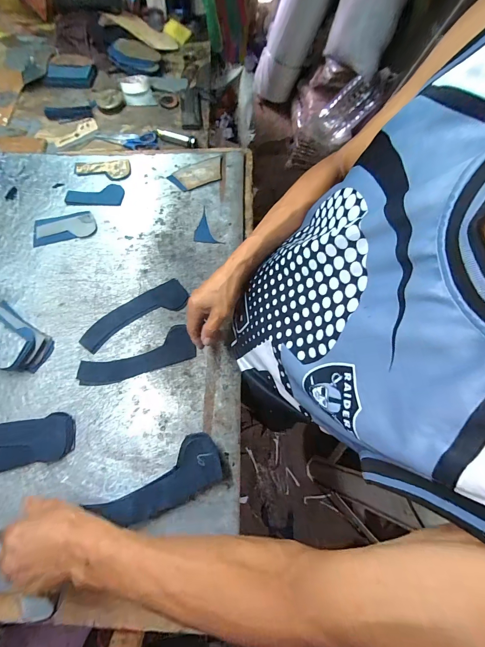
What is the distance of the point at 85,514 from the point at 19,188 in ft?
2.246

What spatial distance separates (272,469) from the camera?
4.334 ft

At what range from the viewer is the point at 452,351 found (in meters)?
0.190

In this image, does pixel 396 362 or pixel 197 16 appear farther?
pixel 197 16

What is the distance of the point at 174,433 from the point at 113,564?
18.2cm

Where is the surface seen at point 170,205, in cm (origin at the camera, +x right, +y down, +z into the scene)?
(-16.5, -27.1, 59.0)

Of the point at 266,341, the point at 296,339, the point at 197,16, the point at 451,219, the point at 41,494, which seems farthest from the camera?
the point at 197,16

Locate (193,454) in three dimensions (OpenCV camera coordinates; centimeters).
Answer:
(-8.0, 18.9, 45.7)

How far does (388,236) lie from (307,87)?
2040mm

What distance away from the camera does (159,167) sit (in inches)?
24.22

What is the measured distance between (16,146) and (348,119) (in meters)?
1.620

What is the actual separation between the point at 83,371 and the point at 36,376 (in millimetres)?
86

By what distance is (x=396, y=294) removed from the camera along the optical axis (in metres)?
0.219

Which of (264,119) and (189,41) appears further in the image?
(264,119)

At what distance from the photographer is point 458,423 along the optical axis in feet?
0.613

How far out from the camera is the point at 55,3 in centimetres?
67.7

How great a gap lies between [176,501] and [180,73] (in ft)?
3.628

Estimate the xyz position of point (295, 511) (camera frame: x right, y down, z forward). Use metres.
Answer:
(0.193, 0.731, 1.306)

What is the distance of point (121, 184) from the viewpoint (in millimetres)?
598

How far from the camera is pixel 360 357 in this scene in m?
0.252

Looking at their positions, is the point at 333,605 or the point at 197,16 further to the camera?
the point at 197,16

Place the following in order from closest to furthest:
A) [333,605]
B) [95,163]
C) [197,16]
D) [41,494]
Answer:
[333,605] < [41,494] < [95,163] < [197,16]

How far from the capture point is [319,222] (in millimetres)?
323
